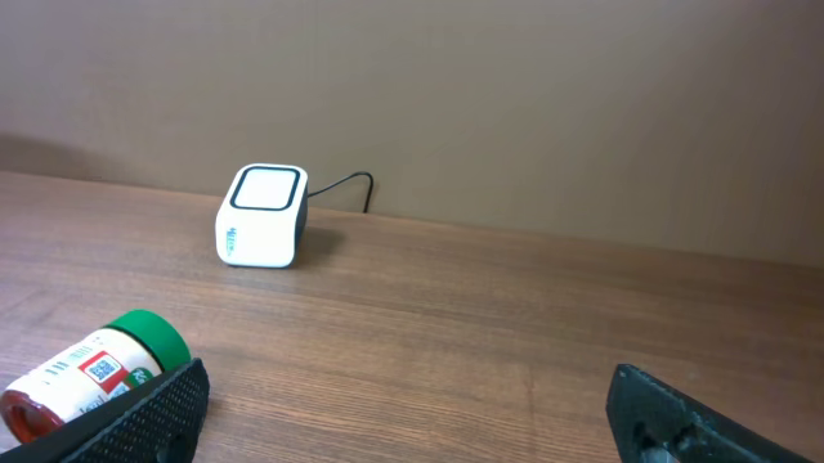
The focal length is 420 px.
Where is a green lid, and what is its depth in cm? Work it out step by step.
Position in the image: (142, 323)
Opposite edges: (145, 346), (164, 319)
Size in the image = √((164 - 145)² + (346 - 319)²) = 33 px
Actual size ≈ 2.2 cm
Distance from the camera = focal length · actual size / size in the image = 420 · 2.2 / 33 = 28.0 cm
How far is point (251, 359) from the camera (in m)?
0.354
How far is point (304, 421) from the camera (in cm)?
30.2
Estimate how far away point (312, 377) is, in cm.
34.1
